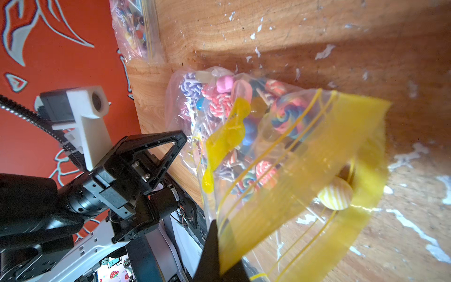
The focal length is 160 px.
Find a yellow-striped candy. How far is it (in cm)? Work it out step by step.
Position in the image: (336, 195)
Opposite edges: (326, 207), (348, 184)
Span in the image = √((348 - 326)² + (207 - 184)²) = 32 px
Physical span ≈ 2.0 cm
Distance from the camera = focal length · physical span / span in the image = 160 · 2.0 / 32 = 10.0 cm
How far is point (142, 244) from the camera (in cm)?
65.2
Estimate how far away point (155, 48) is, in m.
0.29
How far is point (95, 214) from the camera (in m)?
0.23
